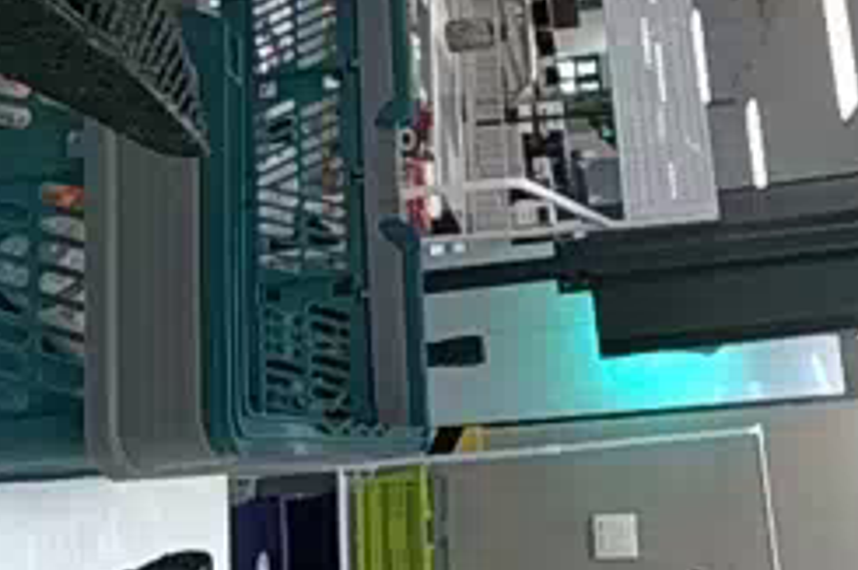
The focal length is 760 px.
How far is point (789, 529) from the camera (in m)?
2.161
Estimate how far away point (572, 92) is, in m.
7.860
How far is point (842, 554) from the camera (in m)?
2.128
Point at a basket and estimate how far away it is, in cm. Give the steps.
Position in the image: (397, 533)
Opposite edges: (355, 529), (439, 534)
Span in pixels = sqrt((439 - 355)**2 + (534 - 529)**2) = 84 px
True span ~ 22.4 cm
Depth = focal length * true span / span in pixels = 760 * 22.4 / 84 = 202.7 cm
